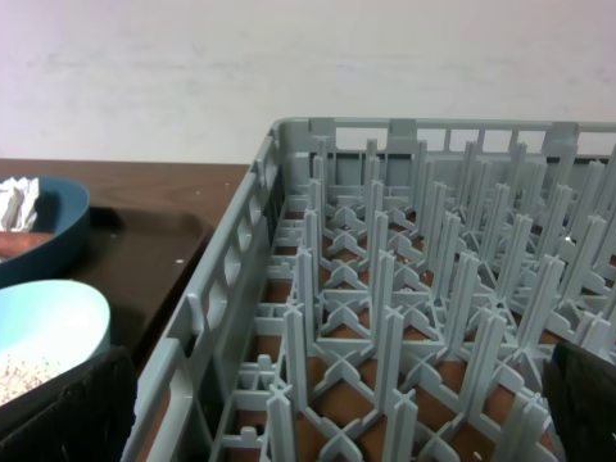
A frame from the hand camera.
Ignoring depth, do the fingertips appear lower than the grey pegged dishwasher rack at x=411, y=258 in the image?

yep

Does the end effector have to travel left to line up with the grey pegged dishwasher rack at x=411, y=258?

nope

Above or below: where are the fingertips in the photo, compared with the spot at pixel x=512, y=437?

above

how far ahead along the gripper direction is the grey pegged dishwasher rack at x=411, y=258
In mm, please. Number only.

289

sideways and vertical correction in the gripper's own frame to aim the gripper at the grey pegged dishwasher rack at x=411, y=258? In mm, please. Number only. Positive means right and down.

75, 125

